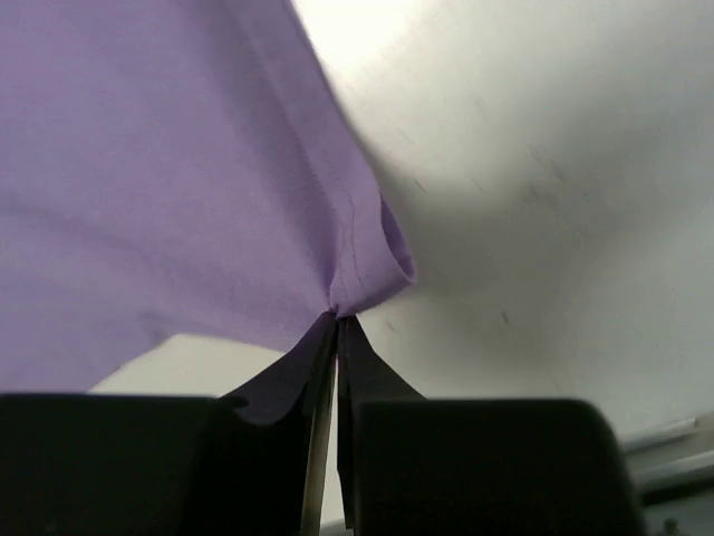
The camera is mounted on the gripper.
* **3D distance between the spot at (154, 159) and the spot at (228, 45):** 2 inches
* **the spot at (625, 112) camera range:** 6 inches
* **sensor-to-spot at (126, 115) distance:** 6 inches
